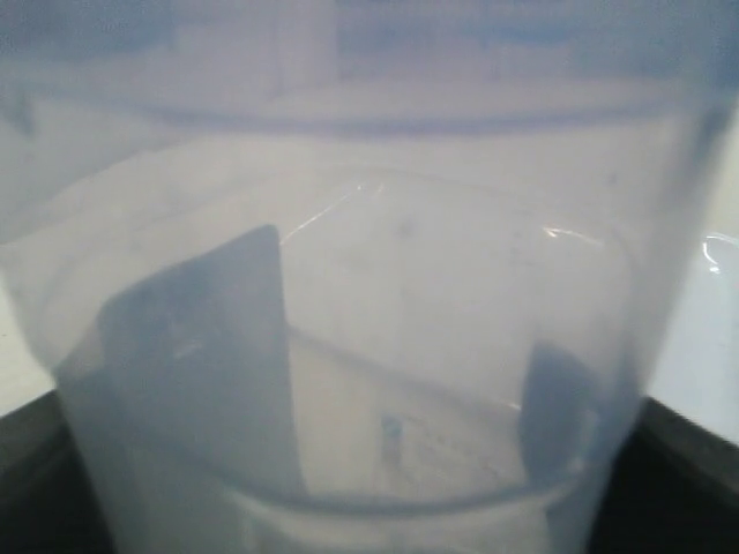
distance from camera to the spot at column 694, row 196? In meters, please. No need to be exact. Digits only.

0.38

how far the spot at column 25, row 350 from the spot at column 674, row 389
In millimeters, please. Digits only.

279

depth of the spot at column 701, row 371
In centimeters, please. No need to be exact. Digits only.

23

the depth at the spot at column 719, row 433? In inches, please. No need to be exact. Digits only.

8

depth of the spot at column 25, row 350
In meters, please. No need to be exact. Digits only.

0.26

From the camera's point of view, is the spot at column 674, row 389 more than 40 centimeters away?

No

